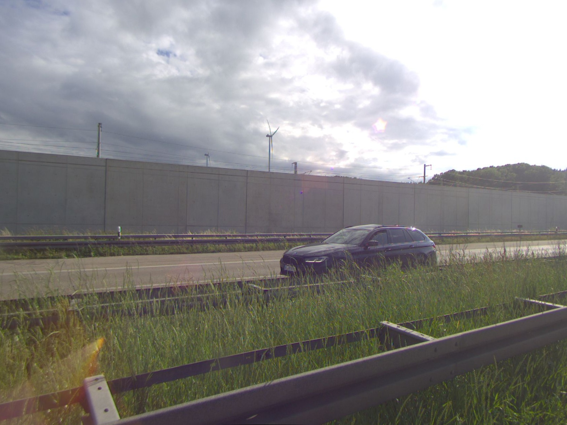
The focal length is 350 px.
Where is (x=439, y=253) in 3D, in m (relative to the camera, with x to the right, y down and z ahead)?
(2.61, 0.66, 5.98)

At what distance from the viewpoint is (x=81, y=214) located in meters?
20.9

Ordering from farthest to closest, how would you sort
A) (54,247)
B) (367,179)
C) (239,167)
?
(367,179) → (239,167) → (54,247)

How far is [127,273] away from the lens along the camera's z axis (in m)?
9.75

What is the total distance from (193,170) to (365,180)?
17064 millimetres

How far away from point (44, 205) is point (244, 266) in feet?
50.8

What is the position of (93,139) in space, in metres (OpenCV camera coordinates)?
(-21.98, -8.07, 39.28)

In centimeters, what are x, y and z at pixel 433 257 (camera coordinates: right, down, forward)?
(223, 65, 531)

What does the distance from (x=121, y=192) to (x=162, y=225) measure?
3314 mm

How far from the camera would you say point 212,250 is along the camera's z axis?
17918 millimetres

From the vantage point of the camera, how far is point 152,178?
2318cm

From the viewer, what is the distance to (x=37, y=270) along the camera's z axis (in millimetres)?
9821

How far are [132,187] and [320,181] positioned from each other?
52.0ft

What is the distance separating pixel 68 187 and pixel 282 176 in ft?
50.7

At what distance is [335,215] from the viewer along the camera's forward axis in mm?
32043

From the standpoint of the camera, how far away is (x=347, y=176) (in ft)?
108

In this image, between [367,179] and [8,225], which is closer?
[8,225]

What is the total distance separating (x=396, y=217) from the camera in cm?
3663

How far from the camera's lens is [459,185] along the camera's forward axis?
140 ft

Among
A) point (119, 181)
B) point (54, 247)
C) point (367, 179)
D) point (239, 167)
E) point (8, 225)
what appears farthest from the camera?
point (367, 179)

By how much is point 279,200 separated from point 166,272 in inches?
757

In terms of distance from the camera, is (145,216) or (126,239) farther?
(145,216)

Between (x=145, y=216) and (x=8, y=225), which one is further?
(x=145, y=216)
